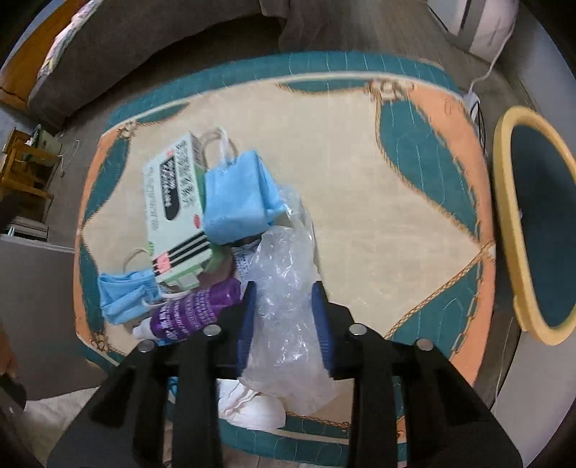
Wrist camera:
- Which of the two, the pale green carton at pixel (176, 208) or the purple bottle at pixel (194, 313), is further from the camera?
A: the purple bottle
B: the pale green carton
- B
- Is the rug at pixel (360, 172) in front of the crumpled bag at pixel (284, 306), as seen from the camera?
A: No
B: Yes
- A
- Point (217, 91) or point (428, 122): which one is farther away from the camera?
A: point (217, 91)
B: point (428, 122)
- A
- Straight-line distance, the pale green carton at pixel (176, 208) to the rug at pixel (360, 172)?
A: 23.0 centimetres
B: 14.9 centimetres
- B
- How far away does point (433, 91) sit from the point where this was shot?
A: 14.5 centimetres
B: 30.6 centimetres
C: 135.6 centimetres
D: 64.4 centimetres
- A
